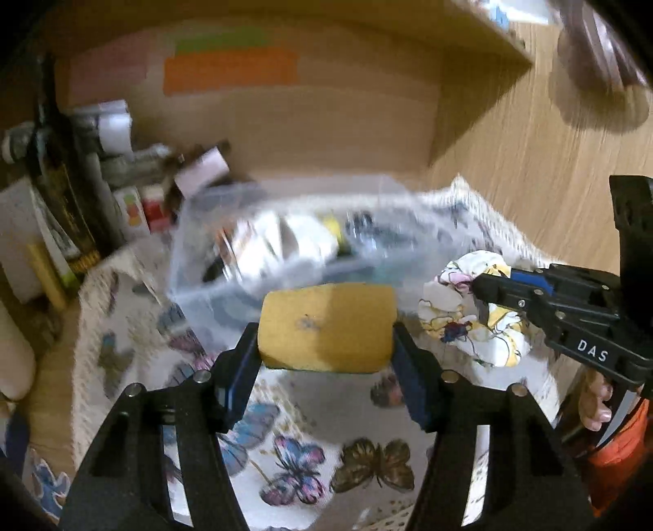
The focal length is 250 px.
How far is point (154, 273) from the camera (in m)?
0.20
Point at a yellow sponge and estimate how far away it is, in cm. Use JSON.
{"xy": [329, 329], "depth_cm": 10.7}
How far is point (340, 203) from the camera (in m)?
0.35
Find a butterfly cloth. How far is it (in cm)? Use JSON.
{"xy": [294, 454], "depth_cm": 12.6}
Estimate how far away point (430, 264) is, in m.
0.21
